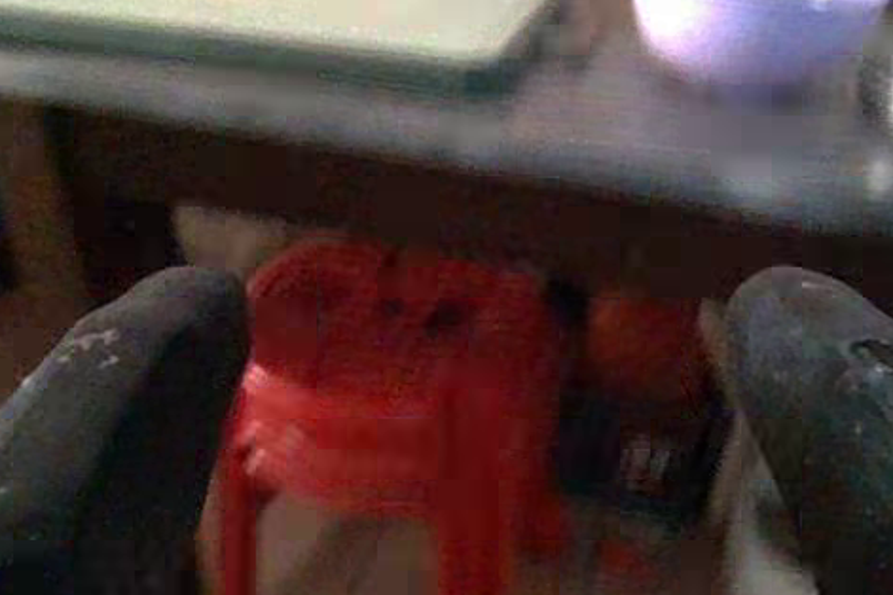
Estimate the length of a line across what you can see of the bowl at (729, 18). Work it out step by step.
Actual size ≈ 13.4 cm
Opposite edges: (637, 18), (880, 18)
Size in pixels = 880 - 637 = 243 px
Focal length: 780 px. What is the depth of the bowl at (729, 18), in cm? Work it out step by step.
Depth = focal length × actual size / size in pixels = 780 × 13.4 / 243 = 43.0 cm
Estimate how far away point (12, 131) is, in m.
0.476
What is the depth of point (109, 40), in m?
0.451
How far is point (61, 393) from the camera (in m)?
0.066
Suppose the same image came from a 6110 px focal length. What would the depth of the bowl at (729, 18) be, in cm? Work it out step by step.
Depth = focal length × actual size / size in pixels = 6110 × 13.4 / 243 = 336.9 cm
